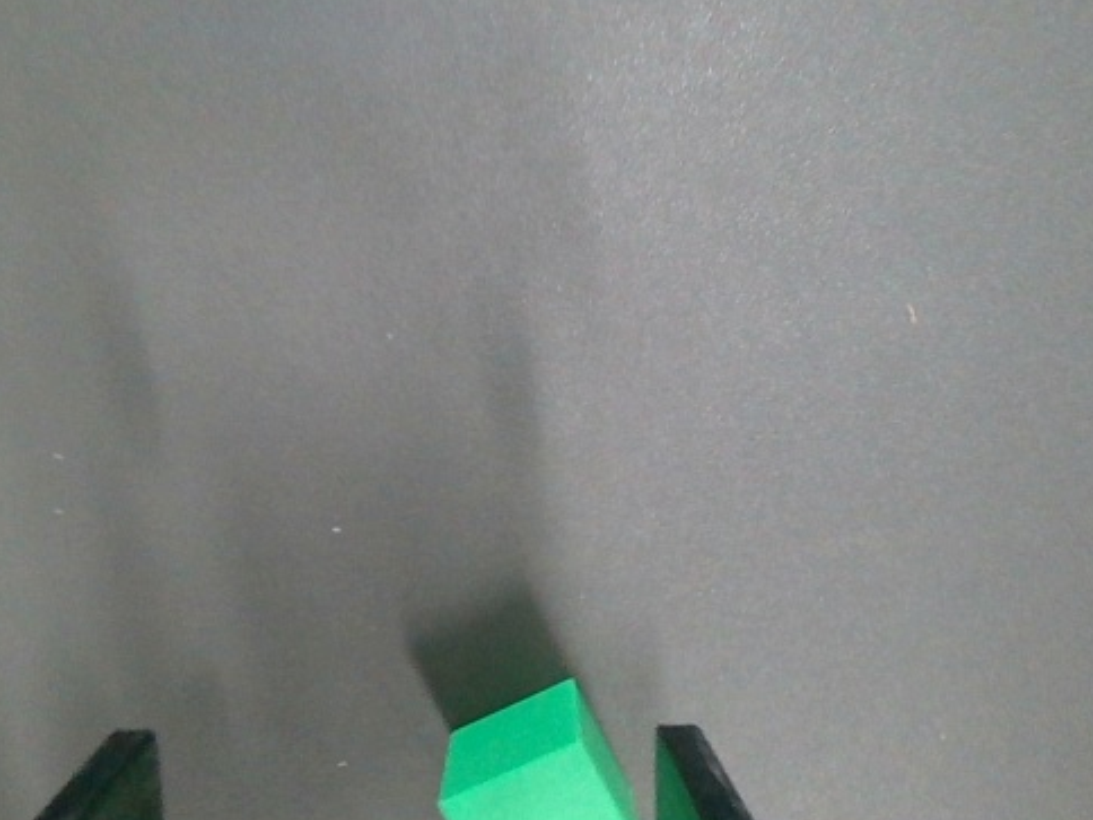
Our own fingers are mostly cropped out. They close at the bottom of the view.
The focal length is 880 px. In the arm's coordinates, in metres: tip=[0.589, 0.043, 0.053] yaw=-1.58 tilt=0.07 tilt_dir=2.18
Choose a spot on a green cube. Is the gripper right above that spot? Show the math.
Green cube: at (536, 803)
Going straight down, the gripper lands at: (437, 675)
Offset right in the picture ≈ 0.024 m
Offset up in the picture ≈ -0.016 m
Picture right, in the arm's axes = (cos(yaw), sin(yaw)) = (cos(-1.58), sin(-1.58)) = (-0.009, -1.000)
Picture up, in the arm's axes = (-sin(yaw), cos(yaw)) = (1.000, -0.009)
Move = offset right · picture right + offset up · picture up = 0.024 · (-0.009, -1.000) + (-0.016) · (1.000, -0.009) = (-0.016, -0.024) m
Target = tip + move = (0.589, 0.043) + (-0.016, -0.024) = (0.573, 0.019) m
Distance to move = √((-0.016)² + (-0.024)²) = 0.029 m
Lined up (within 0.02 m)? 0.029 ≥ 0.02, so no
